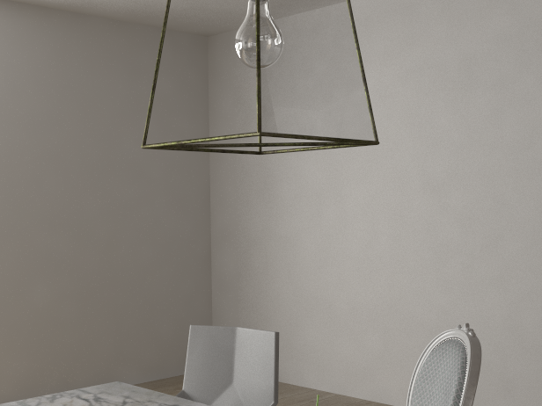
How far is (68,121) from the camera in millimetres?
4785

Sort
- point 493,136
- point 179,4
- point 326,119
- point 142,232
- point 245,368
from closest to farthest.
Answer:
point 326,119 < point 245,368 < point 493,136 < point 179,4 < point 142,232

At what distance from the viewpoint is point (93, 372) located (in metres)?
4.87

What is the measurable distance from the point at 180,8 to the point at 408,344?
95.3 inches

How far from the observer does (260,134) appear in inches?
47.8

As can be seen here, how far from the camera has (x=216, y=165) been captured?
18.2 feet

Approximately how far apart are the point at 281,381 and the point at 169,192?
149 centimetres

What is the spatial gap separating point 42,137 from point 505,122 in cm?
262

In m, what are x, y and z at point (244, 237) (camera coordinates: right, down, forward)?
(-0.19, 0.24, 5.35)

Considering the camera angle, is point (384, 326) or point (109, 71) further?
point (109, 71)

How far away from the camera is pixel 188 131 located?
5467 millimetres

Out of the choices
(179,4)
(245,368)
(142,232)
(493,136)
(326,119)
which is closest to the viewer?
(326,119)

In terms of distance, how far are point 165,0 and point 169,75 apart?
31.7 inches

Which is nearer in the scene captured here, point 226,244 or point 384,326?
point 384,326

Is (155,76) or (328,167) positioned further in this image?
(328,167)

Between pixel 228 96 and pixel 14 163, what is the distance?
5.25 feet

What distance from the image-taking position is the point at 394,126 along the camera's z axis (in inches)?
177

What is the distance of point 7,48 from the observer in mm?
4509

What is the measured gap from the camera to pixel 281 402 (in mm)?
4583

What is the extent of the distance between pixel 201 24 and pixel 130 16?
49cm

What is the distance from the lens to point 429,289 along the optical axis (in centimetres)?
432

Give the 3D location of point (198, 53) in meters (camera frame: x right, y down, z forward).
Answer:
(-0.51, -1.05, 5.54)

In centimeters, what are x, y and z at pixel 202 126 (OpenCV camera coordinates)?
(-48, -54, 556)
